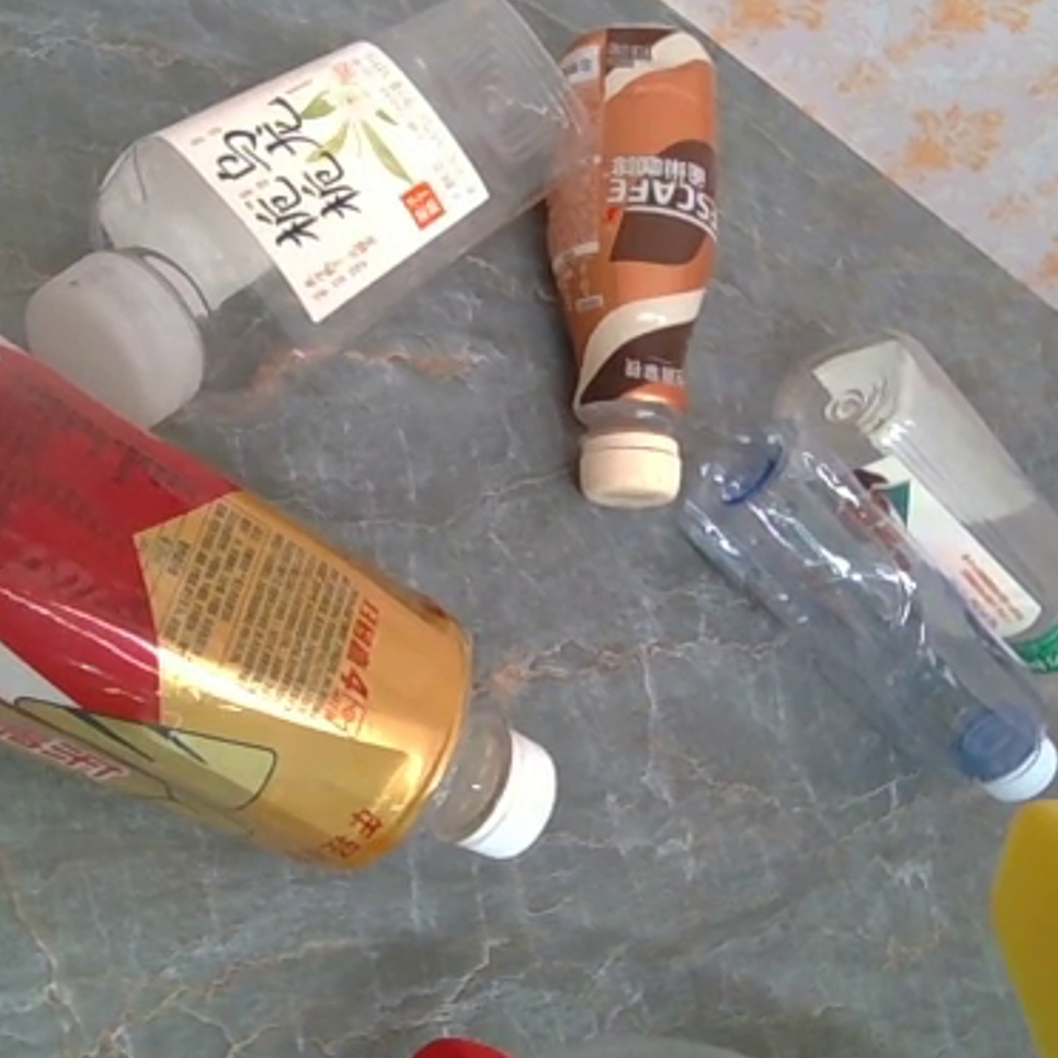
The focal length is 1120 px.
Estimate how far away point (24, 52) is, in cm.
29.9
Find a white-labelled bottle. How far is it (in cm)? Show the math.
Position in the image: (271, 223)
Edges: (244, 95), (353, 335)
Size in pixels = sqrt((353 - 244)**2 + (335 - 95)**2) = 264 px
True size ~ 6.7 cm
Depth = focal length * true size / size in pixels = 1120 * 6.7 / 264 = 28.4 cm
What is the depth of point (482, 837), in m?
0.259
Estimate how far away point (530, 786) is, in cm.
26.2
